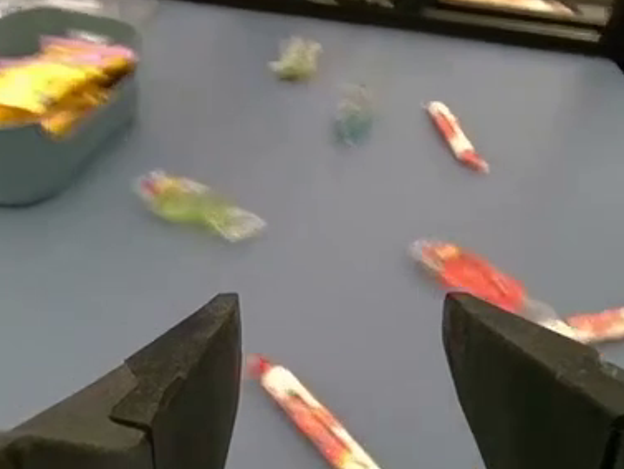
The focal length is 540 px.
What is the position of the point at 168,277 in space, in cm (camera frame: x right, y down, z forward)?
(-7.4, 2.2, 27.1)

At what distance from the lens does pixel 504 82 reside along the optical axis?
49.3cm

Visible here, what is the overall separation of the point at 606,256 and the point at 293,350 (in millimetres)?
202

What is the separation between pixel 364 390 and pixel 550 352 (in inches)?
6.54

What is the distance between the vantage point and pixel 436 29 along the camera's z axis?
560 mm

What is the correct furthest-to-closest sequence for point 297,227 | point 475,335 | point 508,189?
point 508,189 → point 297,227 → point 475,335

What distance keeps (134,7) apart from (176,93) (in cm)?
15.3

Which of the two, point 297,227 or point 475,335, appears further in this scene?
point 297,227

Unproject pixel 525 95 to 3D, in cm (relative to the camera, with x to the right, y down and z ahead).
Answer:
(18.7, -12.2, 47.7)

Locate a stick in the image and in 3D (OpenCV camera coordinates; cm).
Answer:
[325,430], at (0.5, 7.7, 21.1)

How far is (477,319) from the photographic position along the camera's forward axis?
0.09m

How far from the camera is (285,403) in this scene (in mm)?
219

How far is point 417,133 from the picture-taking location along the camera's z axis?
1.333 ft

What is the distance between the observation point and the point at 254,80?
44.2 cm

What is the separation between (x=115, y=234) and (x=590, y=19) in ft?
1.86

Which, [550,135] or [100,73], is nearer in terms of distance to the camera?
[100,73]

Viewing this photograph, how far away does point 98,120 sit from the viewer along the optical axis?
0.33m

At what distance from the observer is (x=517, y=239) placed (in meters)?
0.33
